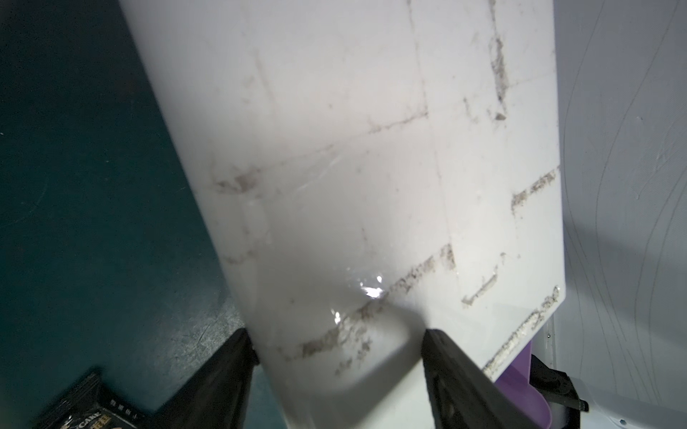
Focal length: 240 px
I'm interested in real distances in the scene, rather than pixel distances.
[request] How far does the spot at pixel 129,95 sit from the spot at pixel 78,201?
[reply] 0.098 m
[request] Give the depth of the spot at pixel 327,330 relative to the camera.
[reply] 0.079 m
[request] How far back is the spot at pixel 78,201 relative to the spot at pixel 393,289, as seen by the camera?
[reply] 0.118 m
[request] From this vantage point, how far off is the spot at pixel 616,297?
[reply] 0.502 m
